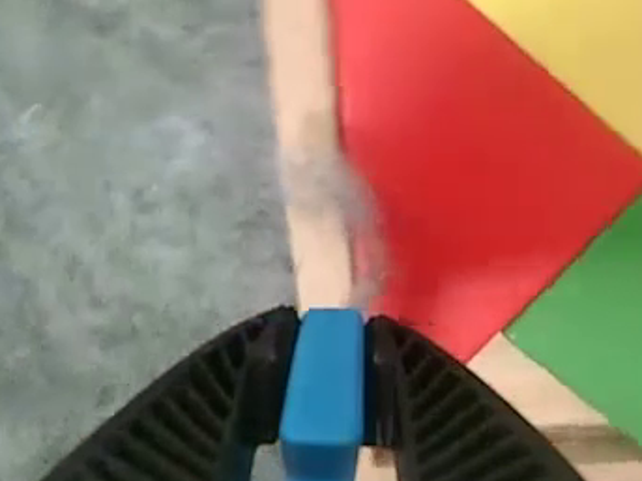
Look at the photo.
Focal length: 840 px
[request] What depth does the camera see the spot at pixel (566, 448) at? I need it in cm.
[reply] Roughly 15 cm
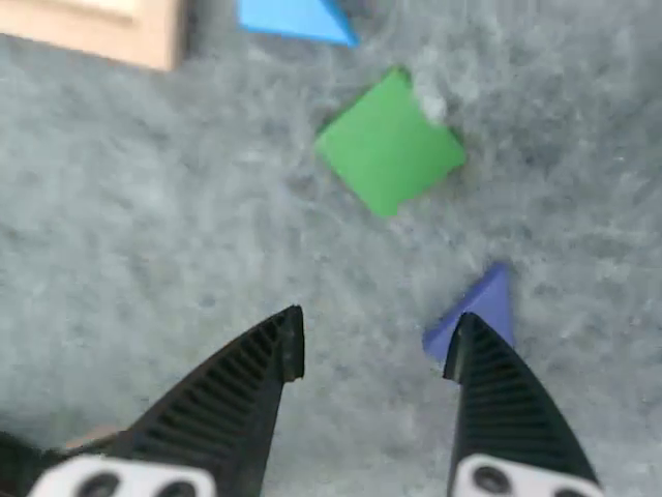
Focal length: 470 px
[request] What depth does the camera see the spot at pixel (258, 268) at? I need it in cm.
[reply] Roughly 18 cm
